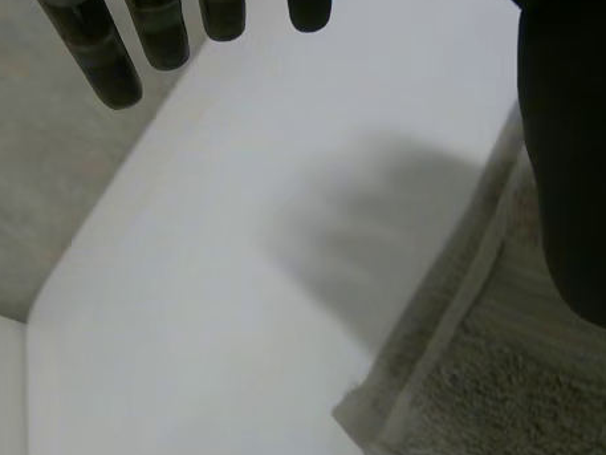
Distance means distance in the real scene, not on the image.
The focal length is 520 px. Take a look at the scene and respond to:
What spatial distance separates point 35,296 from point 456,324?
1.939 ft

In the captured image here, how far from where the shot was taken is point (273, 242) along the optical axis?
0.305 m

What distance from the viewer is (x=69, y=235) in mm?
630

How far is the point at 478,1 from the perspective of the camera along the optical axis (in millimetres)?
269

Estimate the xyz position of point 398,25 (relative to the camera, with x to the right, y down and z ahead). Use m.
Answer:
(0.059, -0.124, 0.317)

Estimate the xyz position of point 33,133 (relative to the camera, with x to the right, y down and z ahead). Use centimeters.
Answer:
(-29.2, -10.2, 57.7)

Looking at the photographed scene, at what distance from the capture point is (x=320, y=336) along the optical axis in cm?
23.8

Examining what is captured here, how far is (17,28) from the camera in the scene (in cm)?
53.8

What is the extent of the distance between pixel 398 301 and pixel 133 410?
21.1 centimetres

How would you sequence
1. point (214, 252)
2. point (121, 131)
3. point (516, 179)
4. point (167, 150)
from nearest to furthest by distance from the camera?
point (516, 179), point (214, 252), point (167, 150), point (121, 131)

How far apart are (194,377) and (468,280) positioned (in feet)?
0.587

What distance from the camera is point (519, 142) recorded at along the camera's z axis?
20.5cm

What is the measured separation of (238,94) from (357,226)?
0.249 m

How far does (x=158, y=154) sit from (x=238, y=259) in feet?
0.862

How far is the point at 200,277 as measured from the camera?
350 mm

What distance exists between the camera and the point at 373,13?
349mm

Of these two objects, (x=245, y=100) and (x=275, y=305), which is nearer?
(x=275, y=305)

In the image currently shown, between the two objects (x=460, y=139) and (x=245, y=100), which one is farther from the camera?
(x=245, y=100)

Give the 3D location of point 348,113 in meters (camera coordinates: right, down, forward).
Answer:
(0.027, -0.068, 0.312)

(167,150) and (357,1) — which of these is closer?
(357,1)

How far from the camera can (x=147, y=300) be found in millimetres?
396

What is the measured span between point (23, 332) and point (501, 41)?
23.15 inches

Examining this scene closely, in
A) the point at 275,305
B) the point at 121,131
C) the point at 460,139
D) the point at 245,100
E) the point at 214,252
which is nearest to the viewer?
the point at 460,139
